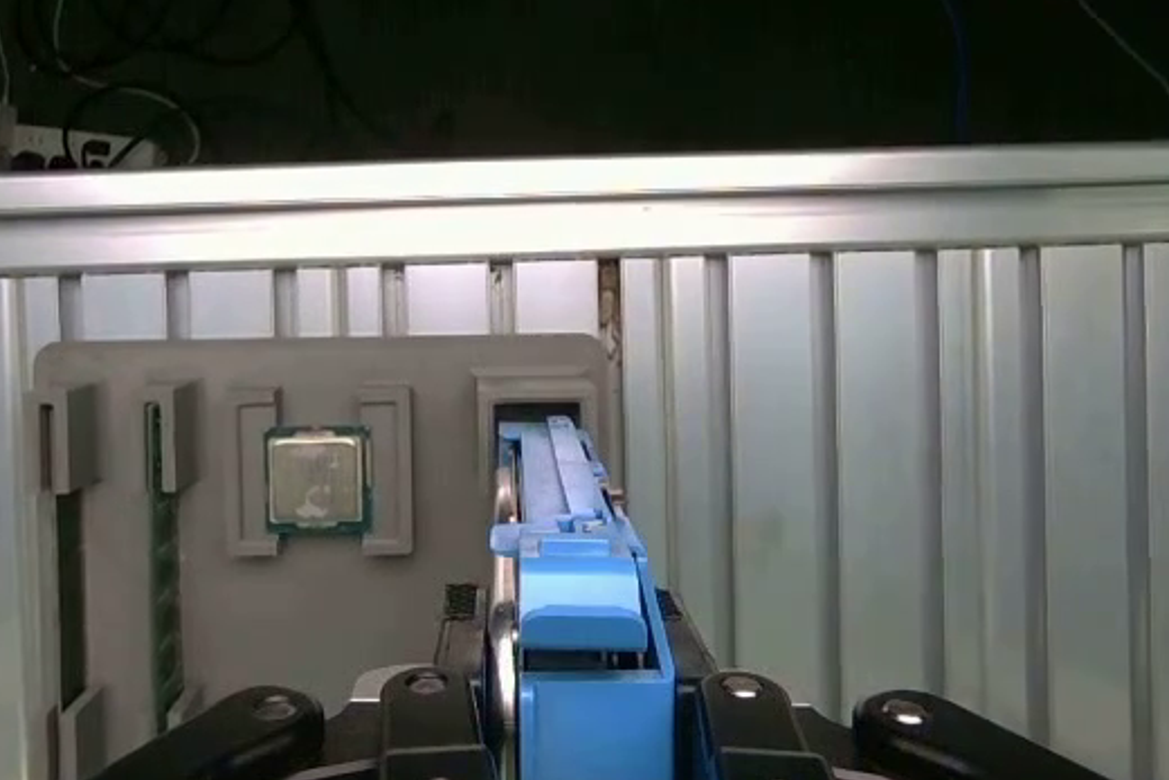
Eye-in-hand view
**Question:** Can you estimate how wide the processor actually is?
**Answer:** Around 3.6 cm.

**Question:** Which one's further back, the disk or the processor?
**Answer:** The processor.

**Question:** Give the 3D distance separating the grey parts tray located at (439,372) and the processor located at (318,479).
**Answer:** Around 5.6 cm.

